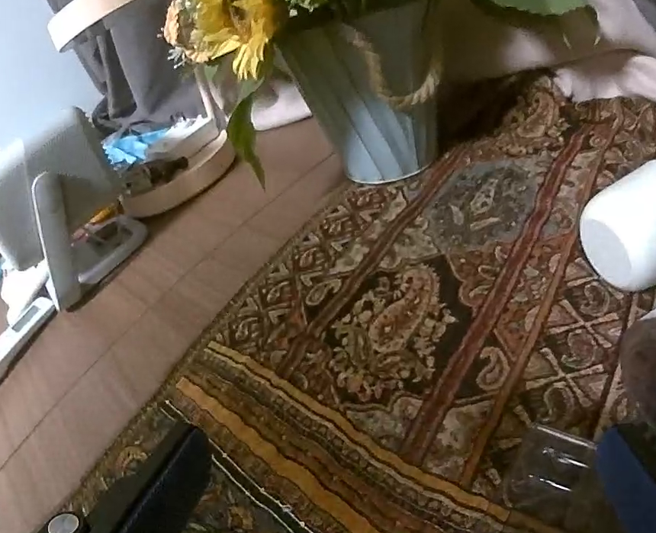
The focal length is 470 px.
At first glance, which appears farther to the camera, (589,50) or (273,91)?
(273,91)

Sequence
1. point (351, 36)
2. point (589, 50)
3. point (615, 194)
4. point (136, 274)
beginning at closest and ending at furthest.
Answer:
point (615, 194)
point (351, 36)
point (589, 50)
point (136, 274)

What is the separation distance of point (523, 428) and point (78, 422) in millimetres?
325

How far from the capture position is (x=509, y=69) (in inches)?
16.31

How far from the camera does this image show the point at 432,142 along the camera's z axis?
420 mm

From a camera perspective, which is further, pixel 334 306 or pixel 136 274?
pixel 136 274

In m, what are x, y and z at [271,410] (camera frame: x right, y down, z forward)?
(-0.036, 0.085, 0.271)

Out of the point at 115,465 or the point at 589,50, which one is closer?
the point at 115,465

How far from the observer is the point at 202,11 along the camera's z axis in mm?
301

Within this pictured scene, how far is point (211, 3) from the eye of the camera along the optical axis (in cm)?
30.0

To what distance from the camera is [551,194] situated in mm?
336

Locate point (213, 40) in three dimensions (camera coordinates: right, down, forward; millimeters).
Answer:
(-91, -167, 315)

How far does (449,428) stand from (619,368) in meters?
0.098

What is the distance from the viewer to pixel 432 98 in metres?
0.383

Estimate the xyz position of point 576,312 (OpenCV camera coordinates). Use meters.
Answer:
(0.145, 0.026, 0.246)

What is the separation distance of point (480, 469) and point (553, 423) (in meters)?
0.043

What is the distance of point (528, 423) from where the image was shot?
0.677 feet

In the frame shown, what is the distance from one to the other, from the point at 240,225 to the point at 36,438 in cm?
28.5

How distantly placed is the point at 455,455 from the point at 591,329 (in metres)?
0.108

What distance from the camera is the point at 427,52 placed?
1.134 feet

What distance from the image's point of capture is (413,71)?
350 mm

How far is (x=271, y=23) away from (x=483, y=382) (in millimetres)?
257

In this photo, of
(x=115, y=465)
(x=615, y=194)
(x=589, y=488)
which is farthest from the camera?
(x=115, y=465)
